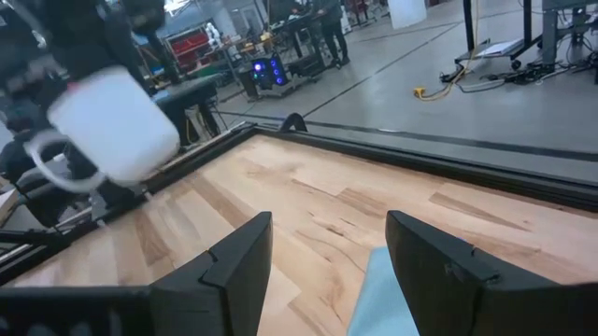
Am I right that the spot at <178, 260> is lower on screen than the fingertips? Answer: Yes.
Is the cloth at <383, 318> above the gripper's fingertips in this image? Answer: No.
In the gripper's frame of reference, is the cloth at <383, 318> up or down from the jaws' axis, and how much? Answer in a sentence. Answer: The gripper's vertical error to the cloth at <383, 318>, expressed in its own frame, is 14.1 cm down.
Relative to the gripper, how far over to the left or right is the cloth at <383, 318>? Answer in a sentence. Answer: The lateral offset of the cloth at <383, 318> from the gripper fingertips is 5.6 cm right.
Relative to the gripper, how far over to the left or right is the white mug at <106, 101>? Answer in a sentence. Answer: The lateral offset of the white mug at <106, 101> from the gripper fingertips is 19.3 cm left.
